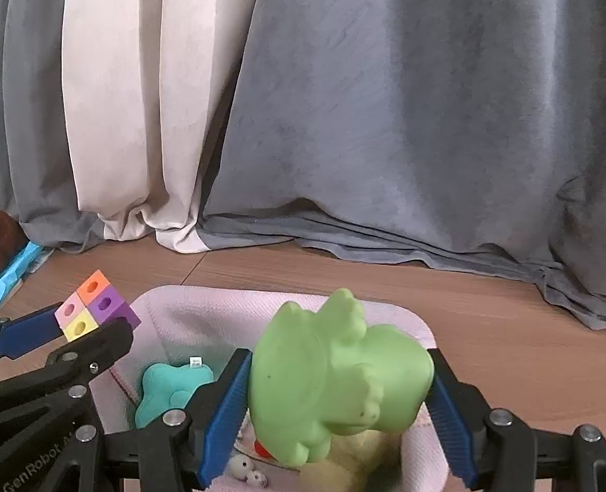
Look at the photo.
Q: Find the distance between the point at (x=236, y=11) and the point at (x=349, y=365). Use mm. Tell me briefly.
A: The distance from the point at (x=236, y=11) to the point at (x=349, y=365) is 392 millimeters.
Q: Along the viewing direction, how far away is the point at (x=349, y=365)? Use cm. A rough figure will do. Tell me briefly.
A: Along the camera's viewing axis, the point at (x=349, y=365) is 8 centimeters out.
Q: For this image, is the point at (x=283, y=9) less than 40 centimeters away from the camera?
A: yes
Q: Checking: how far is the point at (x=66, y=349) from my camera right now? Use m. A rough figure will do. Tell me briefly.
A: The point at (x=66, y=349) sits 0.10 meters from the camera.
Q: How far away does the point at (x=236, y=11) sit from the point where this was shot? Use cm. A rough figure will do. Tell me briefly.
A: The point at (x=236, y=11) lies at roughly 30 centimeters from the camera.
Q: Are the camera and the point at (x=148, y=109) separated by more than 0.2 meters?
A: yes
